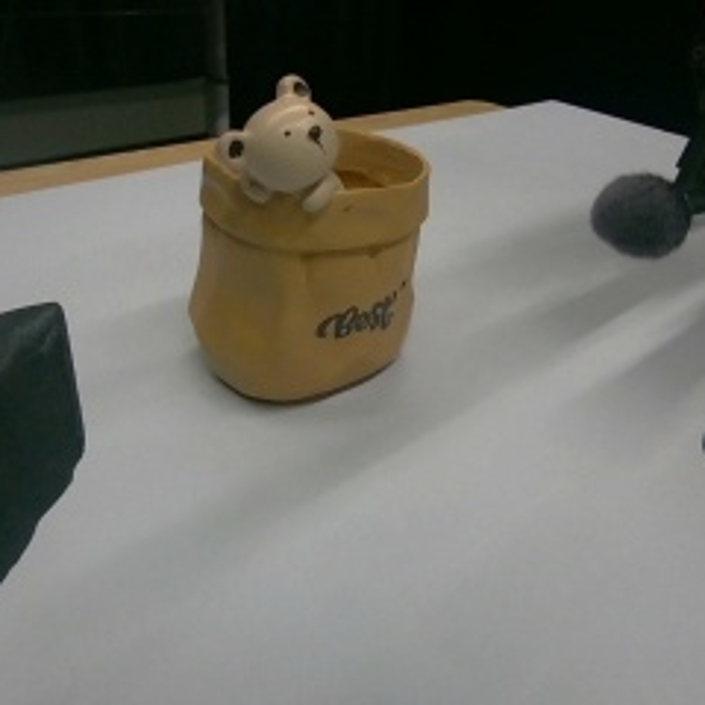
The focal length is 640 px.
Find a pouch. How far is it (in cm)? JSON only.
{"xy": [306, 271], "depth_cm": 20.1}
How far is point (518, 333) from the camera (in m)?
0.284
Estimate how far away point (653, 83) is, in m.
1.107
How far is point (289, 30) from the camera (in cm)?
226.8
